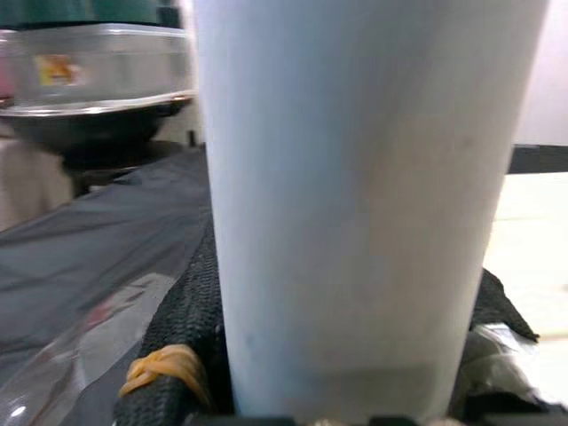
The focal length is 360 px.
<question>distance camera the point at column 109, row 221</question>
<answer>436 millimeters</answer>
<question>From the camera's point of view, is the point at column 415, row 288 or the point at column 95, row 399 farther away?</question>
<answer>the point at column 95, row 399</answer>
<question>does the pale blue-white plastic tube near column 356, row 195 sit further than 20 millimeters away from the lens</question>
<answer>yes</answer>
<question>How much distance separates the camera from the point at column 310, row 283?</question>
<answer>58 millimeters</answer>
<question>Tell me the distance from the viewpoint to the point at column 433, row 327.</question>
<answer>62 millimeters</answer>
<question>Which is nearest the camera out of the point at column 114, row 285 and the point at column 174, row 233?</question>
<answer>the point at column 114, row 285</answer>
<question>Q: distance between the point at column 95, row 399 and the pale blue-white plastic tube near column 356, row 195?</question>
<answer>237 millimeters</answer>
